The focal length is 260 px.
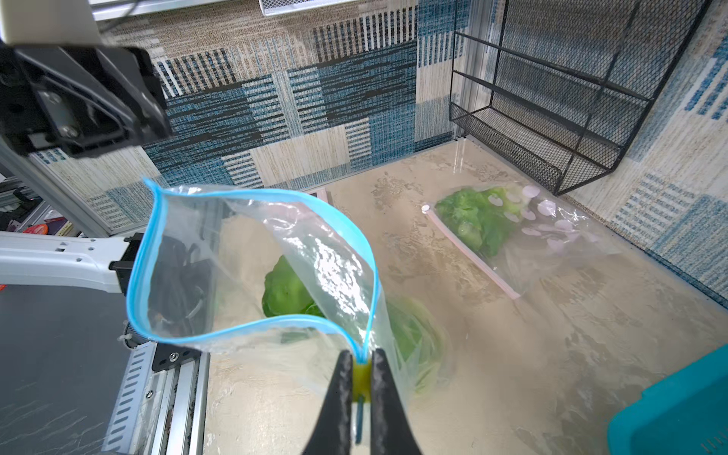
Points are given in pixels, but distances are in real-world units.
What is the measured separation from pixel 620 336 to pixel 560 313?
0.069 metres

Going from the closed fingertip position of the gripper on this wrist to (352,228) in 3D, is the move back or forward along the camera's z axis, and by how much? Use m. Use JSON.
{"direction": "forward", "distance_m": 0.047}

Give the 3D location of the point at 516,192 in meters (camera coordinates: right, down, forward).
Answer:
(0.285, -0.055, 0.464)

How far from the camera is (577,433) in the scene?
0.289m

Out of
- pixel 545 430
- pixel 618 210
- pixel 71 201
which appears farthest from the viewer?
pixel 71 201

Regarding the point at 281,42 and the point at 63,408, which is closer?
the point at 63,408

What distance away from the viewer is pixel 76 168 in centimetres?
55.8

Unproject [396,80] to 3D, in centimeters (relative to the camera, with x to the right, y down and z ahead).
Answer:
(9.6, -35.1, 66.6)

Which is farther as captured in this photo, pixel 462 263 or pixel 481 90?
pixel 481 90

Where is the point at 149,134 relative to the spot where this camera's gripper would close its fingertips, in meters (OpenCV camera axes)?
(-0.141, -0.107, 0.075)

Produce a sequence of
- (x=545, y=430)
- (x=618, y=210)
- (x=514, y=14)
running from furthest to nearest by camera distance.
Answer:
(x=514, y=14) > (x=618, y=210) > (x=545, y=430)

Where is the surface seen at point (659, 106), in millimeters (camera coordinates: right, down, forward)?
(455, -167, 386)

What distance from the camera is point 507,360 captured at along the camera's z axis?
0.349 meters

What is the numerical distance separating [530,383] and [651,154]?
1.294 feet

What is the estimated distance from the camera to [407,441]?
6.1 centimetres

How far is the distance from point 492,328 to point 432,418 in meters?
0.147

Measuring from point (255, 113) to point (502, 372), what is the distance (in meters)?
0.670

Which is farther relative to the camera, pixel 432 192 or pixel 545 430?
pixel 432 192

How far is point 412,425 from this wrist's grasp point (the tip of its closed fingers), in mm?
290

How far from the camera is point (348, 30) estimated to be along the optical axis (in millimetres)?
566

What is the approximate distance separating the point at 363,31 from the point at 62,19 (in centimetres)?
53.0

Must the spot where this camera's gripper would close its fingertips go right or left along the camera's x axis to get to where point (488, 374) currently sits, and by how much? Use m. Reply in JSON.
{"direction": "right", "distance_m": 0.171}

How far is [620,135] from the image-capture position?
0.427 meters

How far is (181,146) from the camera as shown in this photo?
60.0cm

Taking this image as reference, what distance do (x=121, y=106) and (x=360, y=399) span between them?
8.45 inches

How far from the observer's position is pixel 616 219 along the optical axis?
0.477 meters

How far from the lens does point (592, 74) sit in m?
0.449
